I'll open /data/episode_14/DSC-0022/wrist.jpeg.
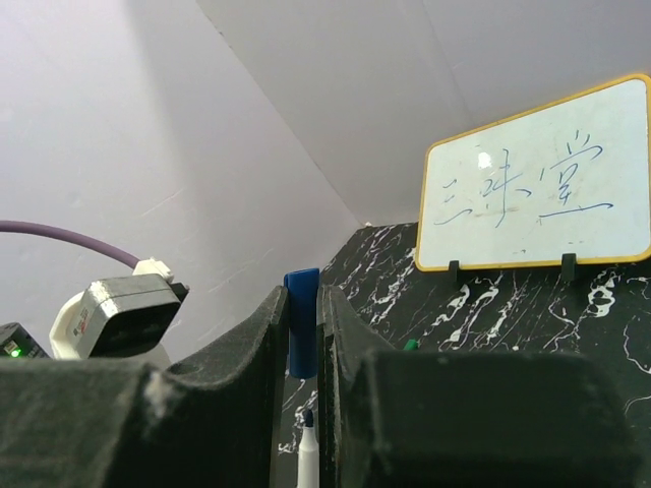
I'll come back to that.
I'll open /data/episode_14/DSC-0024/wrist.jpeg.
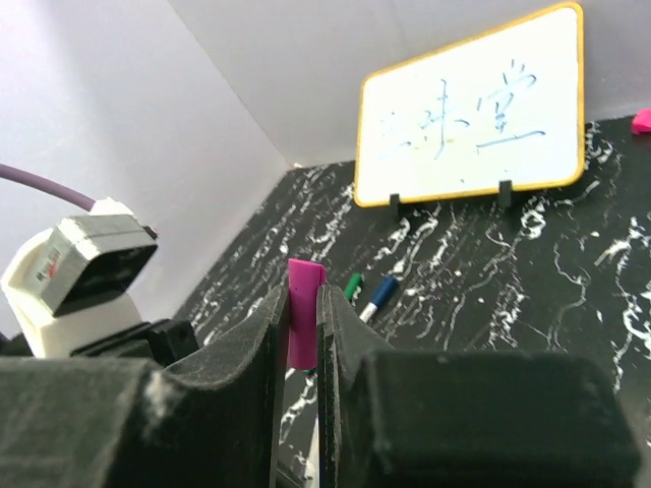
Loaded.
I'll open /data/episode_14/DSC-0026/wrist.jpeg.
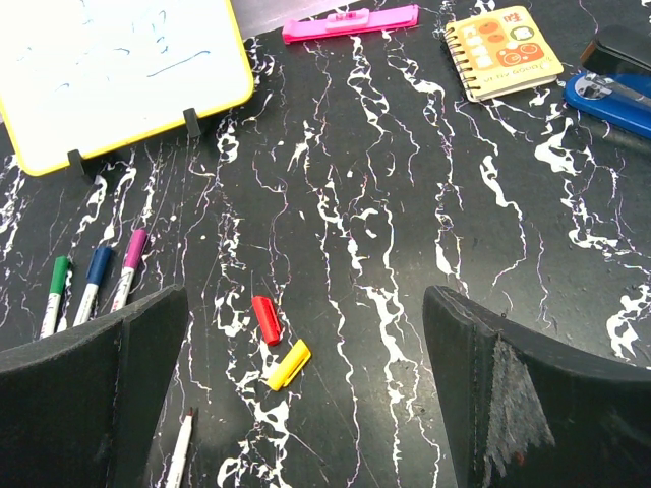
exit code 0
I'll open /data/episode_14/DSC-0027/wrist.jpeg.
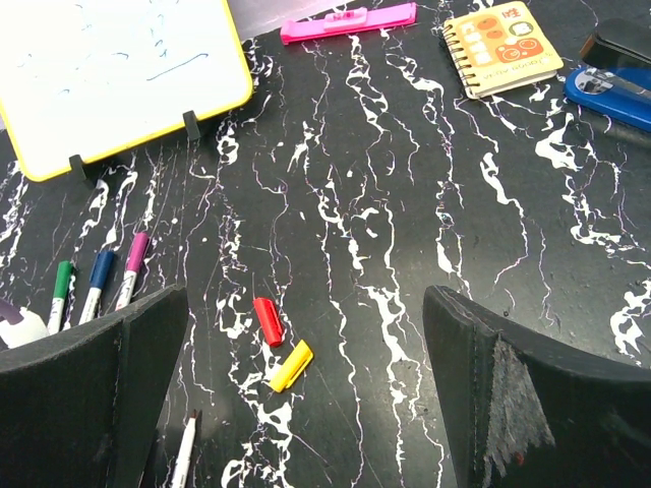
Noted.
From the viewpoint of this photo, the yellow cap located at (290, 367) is 30.2 centimeters away.
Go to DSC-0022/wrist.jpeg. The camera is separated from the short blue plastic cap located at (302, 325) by 14.7 centimeters.
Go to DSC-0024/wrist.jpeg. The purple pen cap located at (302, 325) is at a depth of 14.5 centimeters.
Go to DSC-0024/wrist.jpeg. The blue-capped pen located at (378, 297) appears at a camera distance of 46.9 centimeters.
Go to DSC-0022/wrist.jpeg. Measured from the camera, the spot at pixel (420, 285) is 62.0 centimeters away.
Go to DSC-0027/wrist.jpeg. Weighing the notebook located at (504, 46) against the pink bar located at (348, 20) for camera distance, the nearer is the notebook.
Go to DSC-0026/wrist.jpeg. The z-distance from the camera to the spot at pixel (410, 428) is 27.0 centimeters.
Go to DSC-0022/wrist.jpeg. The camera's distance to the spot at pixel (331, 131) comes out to 81.5 centimeters.
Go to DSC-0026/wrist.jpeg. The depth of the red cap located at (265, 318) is 32.4 centimeters.
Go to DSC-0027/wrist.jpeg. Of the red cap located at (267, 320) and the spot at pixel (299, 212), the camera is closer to the red cap located at (267, 320).
